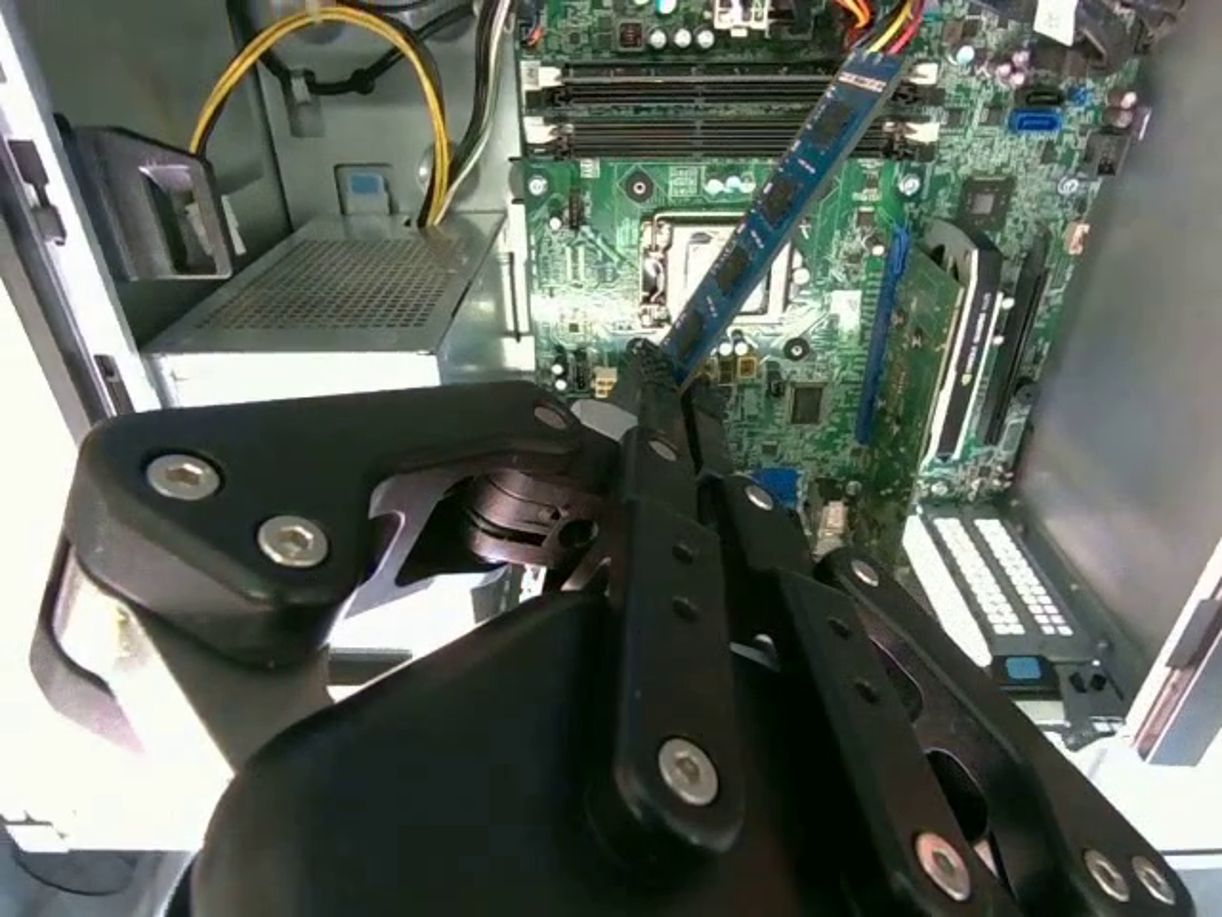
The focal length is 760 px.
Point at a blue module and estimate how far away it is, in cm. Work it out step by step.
Location: (867, 77)
Endpoints: (676, 366), (884, 54)
Apparent size = sqrt((884 - 676)^2 + (366 - 54)^2) = 375 px
Physical size ≈ 7.1 cm
Distance from the camera = focal length * physical size / apparent size = 760 * 7.1 / 375 = 14.4 cm
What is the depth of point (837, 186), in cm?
31.6
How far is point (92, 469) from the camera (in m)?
0.07
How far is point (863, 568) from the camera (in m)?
0.12
